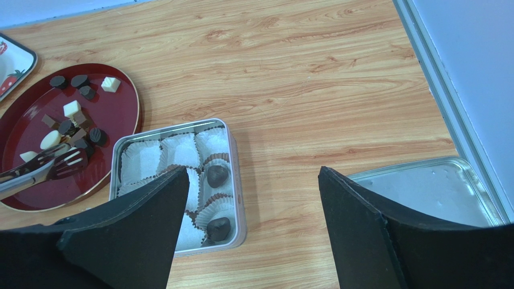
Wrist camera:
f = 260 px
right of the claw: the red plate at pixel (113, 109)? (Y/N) N
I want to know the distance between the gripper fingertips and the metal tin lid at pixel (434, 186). 0.330 m
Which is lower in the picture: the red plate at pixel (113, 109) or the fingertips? the fingertips
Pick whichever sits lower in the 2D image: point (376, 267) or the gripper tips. point (376, 267)
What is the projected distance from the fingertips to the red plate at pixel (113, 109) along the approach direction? 0.285 m
